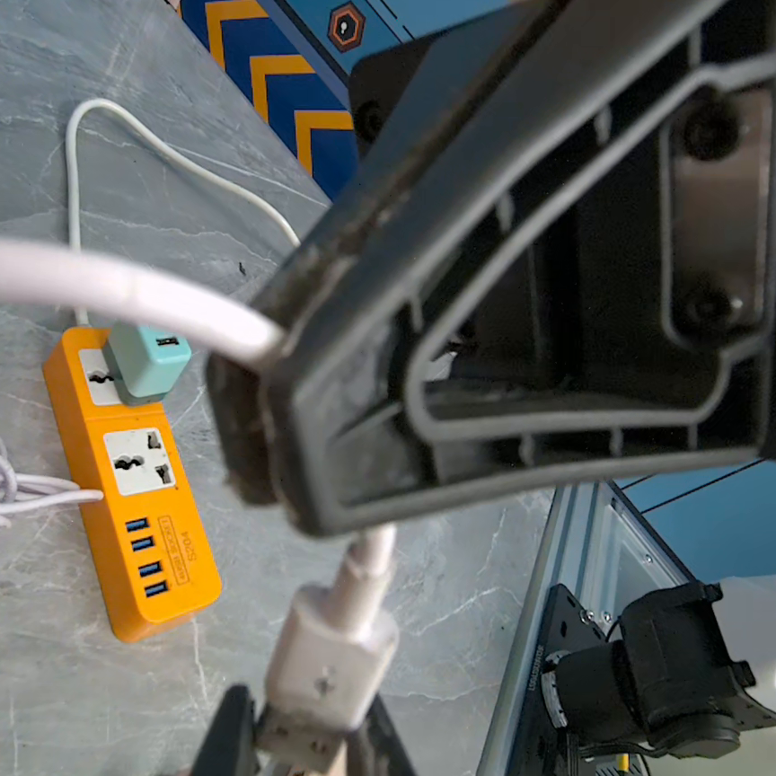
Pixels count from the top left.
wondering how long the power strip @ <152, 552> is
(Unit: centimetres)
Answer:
15.9cm
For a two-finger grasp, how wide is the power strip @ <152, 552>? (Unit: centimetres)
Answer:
4.9cm
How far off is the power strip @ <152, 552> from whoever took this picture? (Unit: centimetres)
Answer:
30.2cm
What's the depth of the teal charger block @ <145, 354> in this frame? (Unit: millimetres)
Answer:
310mm
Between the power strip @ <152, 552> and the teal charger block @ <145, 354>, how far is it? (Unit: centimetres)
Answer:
9.3cm
